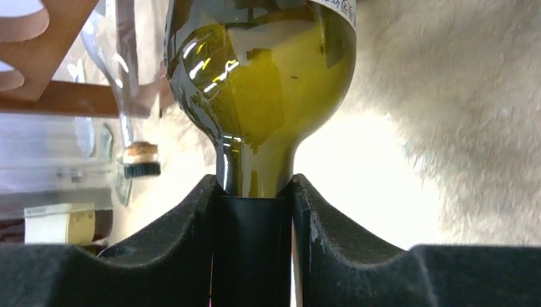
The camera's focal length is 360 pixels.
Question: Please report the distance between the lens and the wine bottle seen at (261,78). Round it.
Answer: 11 cm

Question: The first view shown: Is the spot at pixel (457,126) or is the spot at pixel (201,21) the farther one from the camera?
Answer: the spot at pixel (457,126)

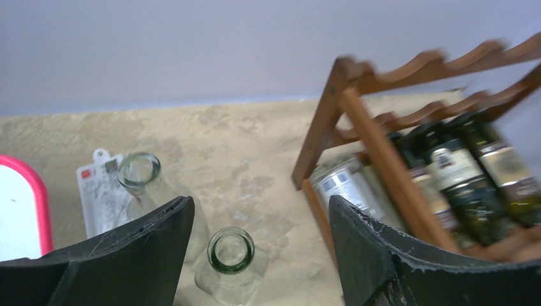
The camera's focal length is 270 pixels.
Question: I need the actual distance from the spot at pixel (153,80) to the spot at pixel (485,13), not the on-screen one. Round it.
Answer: 61 cm

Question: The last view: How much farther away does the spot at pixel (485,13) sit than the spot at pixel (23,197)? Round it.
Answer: 31 cm

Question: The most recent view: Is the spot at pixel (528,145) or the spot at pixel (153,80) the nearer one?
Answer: the spot at pixel (153,80)

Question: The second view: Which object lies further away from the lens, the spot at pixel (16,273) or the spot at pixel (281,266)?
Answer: the spot at pixel (281,266)

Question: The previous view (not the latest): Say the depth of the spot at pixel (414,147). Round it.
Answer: 17 cm

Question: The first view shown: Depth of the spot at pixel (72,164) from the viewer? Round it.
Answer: 46 cm

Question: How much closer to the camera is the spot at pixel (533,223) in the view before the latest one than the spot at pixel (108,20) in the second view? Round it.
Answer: 25 cm

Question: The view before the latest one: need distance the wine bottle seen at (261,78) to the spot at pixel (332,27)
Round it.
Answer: 3 cm

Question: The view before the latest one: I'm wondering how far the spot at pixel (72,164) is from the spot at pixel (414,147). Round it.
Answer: 43 cm

